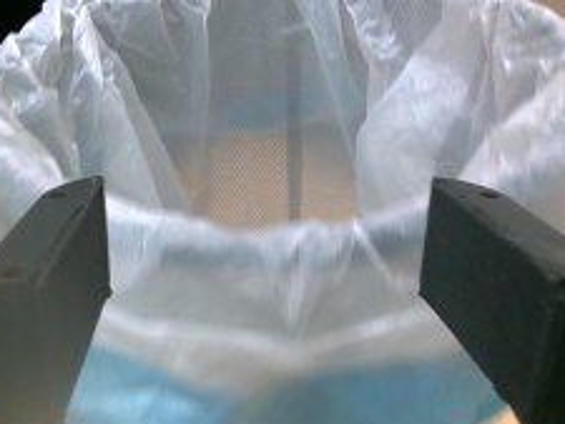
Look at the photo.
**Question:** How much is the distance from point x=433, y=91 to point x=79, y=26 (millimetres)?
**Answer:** 187 millimetres.

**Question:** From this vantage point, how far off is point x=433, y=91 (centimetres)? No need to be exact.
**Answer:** 29 centimetres.

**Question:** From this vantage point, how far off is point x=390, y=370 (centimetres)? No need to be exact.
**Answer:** 14 centimetres.

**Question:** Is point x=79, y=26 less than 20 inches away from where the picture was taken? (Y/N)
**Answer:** Y.

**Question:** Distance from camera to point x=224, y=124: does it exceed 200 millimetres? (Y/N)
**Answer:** Y.

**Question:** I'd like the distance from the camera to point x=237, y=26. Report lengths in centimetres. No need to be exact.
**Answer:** 33 centimetres.

